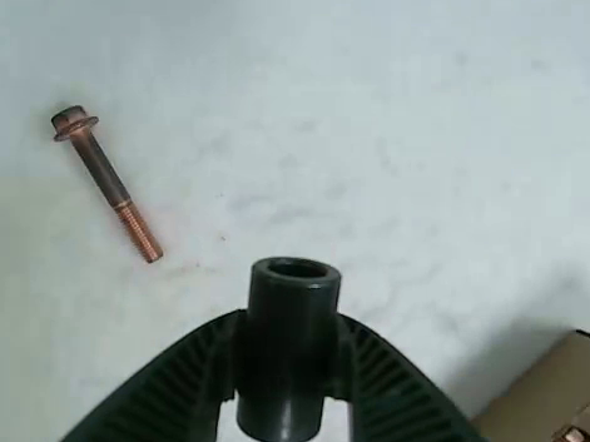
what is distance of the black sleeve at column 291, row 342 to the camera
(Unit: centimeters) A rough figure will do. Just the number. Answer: 12
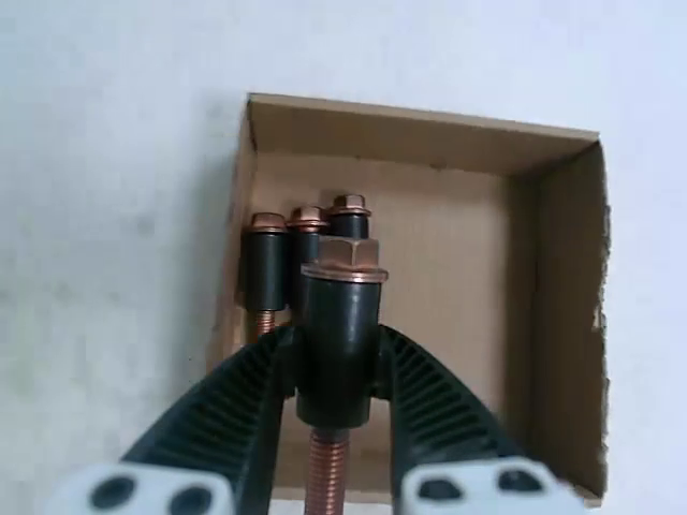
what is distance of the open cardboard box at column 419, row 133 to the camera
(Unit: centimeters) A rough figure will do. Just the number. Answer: 21
